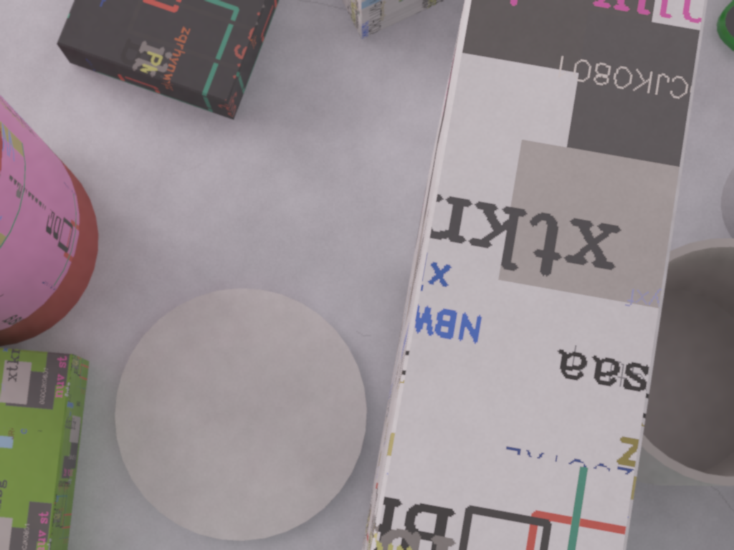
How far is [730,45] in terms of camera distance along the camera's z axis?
58.5 cm

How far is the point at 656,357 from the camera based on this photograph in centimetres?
56.5

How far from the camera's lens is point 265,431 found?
1.839 ft

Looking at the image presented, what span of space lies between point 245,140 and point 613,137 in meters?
0.30

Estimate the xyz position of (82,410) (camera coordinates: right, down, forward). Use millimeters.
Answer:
(-116, 55, 562)

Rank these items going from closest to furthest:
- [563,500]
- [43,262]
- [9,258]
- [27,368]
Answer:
[563,500] < [9,258] < [43,262] < [27,368]

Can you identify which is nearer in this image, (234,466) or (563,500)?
(563,500)

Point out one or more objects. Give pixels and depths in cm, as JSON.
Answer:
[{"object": "coaster", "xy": [240, 414], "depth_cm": 56.1}]

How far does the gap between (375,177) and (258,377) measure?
0.319ft

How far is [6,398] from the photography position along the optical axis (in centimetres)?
53.3

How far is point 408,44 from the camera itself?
0.59 meters

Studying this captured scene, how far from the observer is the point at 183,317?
567 millimetres

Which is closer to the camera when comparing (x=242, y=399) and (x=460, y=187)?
(x=460, y=187)

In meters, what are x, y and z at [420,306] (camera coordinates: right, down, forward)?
(0.012, 0.007, 0.300)

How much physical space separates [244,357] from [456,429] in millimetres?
278

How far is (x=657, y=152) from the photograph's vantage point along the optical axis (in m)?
0.30

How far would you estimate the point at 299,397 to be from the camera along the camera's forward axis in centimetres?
56.3

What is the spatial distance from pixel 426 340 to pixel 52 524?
10.87 inches
